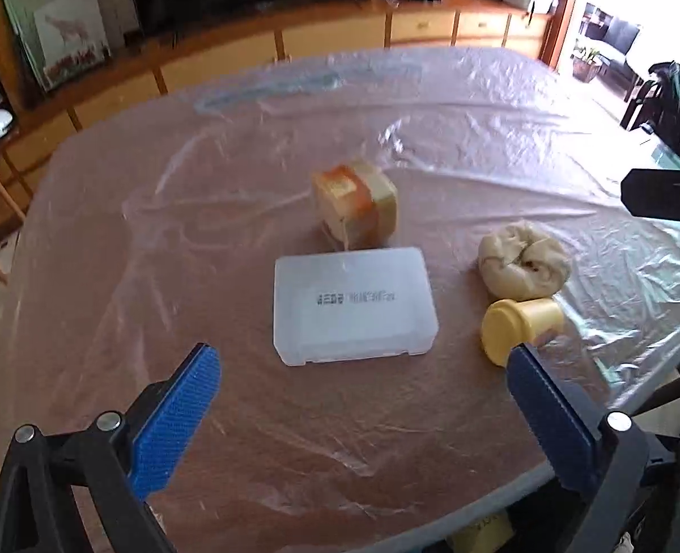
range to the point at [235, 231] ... 22.3 cm
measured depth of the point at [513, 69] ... 35.8 cm
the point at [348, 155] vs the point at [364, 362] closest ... The point at [364, 362]
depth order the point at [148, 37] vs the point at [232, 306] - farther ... The point at [148, 37]
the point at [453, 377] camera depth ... 16.8 cm
